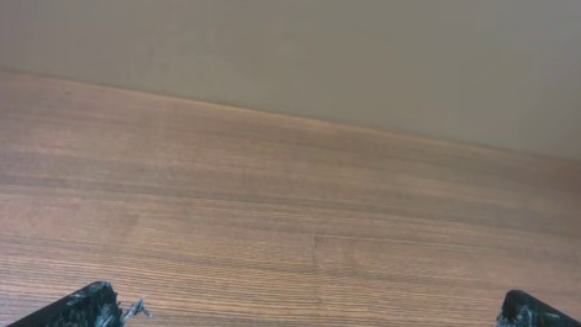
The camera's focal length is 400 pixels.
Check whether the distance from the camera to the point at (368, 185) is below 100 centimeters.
Yes
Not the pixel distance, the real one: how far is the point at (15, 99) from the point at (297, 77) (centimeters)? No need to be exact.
Approximately 37 centimeters
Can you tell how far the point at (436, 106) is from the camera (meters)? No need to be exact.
Approximately 0.63 meters
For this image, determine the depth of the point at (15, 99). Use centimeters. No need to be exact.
Approximately 51 centimeters
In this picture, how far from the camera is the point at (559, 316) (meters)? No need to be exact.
Approximately 0.07 meters
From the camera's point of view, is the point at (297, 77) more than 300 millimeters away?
Yes
